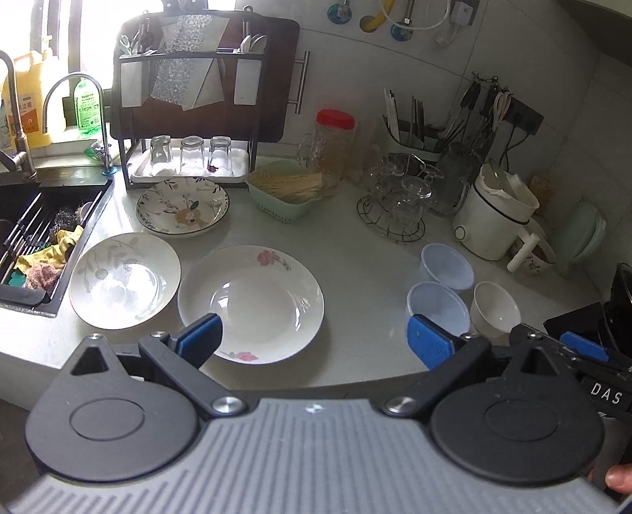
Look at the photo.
> Tell me the distance between the spot at pixel 181,42 and the spot at pixel 557,246. I need it in cm.
108.9 centimetres
> Tell me the distance between the spot at pixel 437,391 and the spot at pixel 201,296. I need it in cm.
38.5 centimetres
> Tell me the distance between the spot at pixel 256,77 and the spot at pixel 296,308. I need it in cm.
41.0 centimetres
